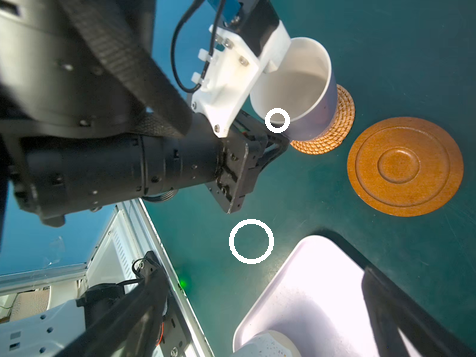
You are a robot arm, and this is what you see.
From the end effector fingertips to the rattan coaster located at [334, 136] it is 23.6 cm.
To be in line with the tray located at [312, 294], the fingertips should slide 7.2 cm right.
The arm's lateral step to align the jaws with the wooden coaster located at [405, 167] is 17.2 cm right.
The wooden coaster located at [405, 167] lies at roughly 23.3 cm from the camera.
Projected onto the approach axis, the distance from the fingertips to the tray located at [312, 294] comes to 10.1 cm.
